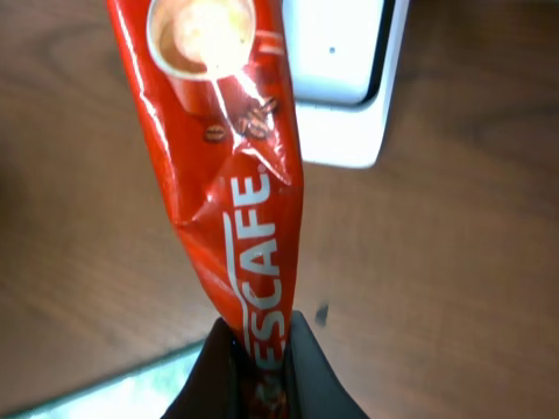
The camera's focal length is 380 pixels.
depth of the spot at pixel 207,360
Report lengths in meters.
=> 0.069 meters.
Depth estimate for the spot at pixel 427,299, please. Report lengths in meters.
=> 0.285 meters.
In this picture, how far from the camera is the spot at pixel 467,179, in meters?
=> 0.286 meters.
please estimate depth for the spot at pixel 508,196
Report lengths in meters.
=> 0.281 meters.
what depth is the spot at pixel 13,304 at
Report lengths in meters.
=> 0.341 meters.
